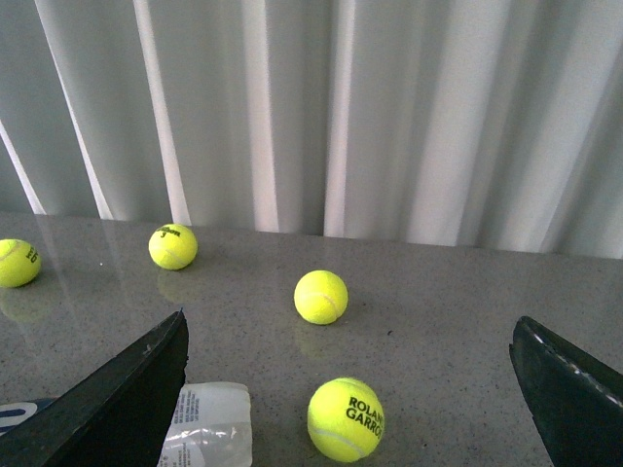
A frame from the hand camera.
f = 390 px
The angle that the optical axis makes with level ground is 30 deg.
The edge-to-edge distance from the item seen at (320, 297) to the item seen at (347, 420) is 4.9 in.
